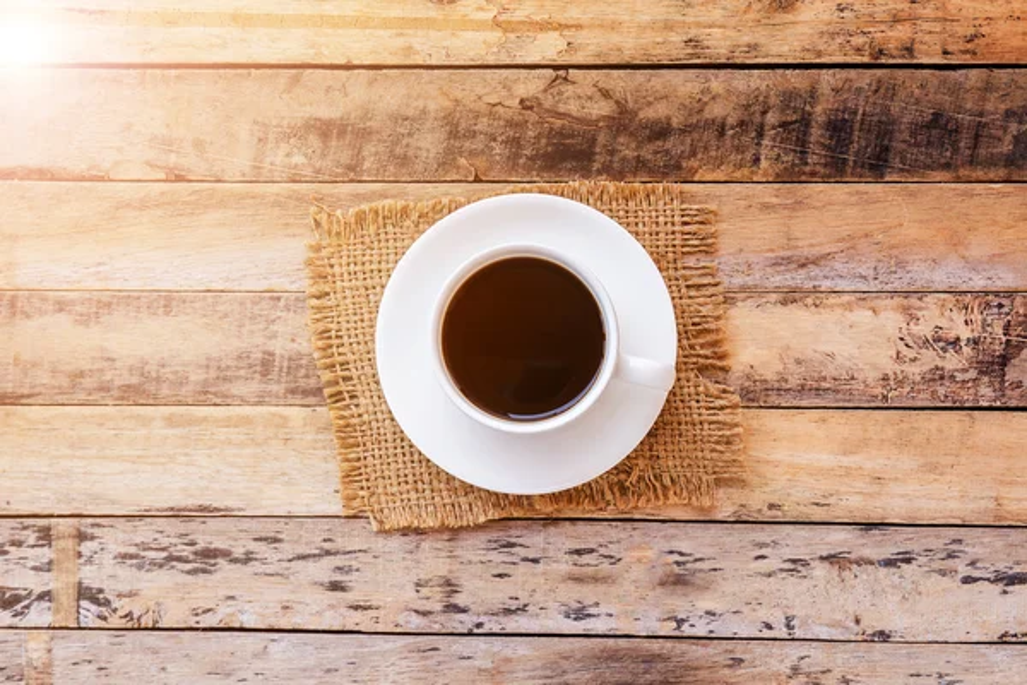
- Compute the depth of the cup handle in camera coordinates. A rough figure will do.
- Around 61cm
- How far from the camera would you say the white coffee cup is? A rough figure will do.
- Around 61cm
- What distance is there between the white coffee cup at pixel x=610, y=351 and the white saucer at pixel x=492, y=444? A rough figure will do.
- Around 9cm
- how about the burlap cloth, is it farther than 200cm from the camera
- No
